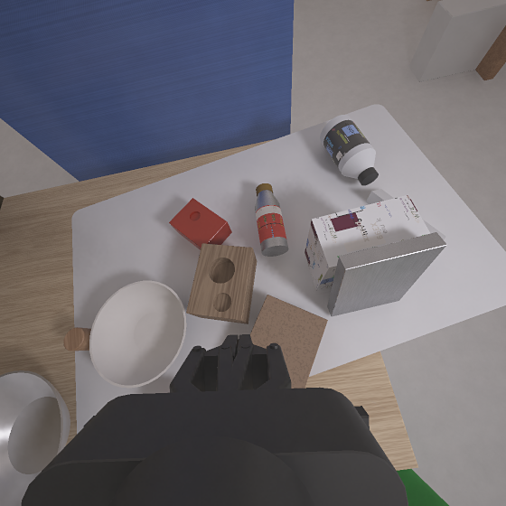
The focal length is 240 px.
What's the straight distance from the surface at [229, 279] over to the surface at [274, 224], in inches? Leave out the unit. 4.4
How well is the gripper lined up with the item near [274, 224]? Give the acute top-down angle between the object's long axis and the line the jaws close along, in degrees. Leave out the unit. 84
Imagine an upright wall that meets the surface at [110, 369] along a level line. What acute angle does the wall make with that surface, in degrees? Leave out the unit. 29
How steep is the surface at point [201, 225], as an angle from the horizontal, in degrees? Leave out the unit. 1
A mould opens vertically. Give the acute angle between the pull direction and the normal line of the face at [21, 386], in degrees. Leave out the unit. 54
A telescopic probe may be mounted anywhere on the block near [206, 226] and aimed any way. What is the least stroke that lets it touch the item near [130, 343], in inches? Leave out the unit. 3.1
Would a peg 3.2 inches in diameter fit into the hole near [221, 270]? No
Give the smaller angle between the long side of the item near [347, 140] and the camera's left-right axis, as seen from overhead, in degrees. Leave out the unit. 71
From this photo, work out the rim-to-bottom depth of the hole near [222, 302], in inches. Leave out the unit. 0.3
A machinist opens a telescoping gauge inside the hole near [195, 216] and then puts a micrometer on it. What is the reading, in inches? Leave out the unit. 0.8
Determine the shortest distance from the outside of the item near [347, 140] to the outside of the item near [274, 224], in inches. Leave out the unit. 4.9
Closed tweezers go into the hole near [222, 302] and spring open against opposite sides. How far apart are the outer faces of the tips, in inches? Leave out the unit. 1.0
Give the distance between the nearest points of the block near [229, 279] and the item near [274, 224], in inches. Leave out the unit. 0.4
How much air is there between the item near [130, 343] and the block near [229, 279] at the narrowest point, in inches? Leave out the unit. 0.3
